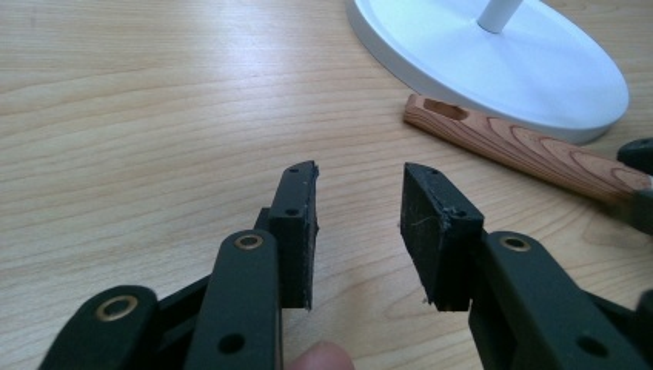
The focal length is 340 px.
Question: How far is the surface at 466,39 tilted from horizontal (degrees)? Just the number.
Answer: 1

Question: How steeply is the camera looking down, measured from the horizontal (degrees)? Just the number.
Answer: 52

